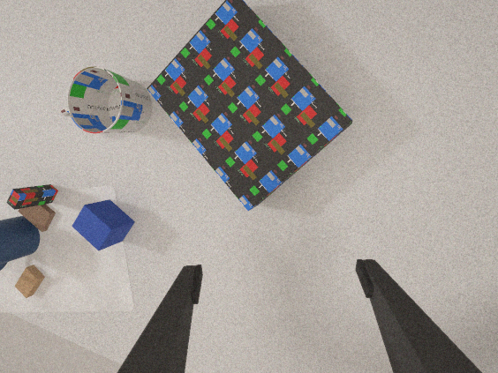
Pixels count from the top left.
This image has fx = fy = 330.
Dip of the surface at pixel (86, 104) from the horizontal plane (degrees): 87
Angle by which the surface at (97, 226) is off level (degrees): 0
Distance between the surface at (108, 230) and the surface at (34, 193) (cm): 16.6
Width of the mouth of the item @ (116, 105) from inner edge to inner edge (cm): 9.3
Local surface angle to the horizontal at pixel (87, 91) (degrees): 87
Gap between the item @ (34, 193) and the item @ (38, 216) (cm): 1.1
